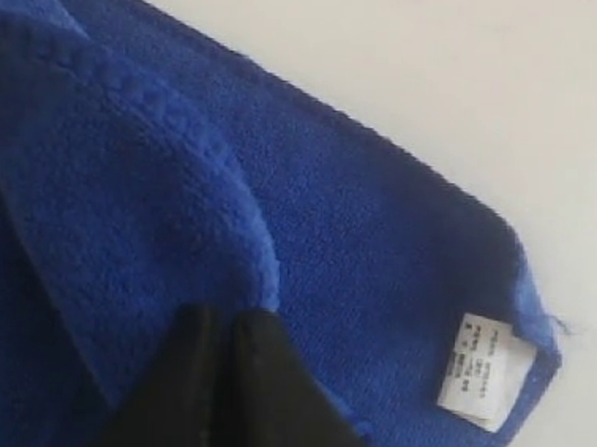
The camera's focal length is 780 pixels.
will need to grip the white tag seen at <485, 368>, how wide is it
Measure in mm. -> Approximately 21 mm
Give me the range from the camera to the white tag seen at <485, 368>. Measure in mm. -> Approximately 205 mm
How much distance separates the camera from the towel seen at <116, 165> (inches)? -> Approximately 5.1 in
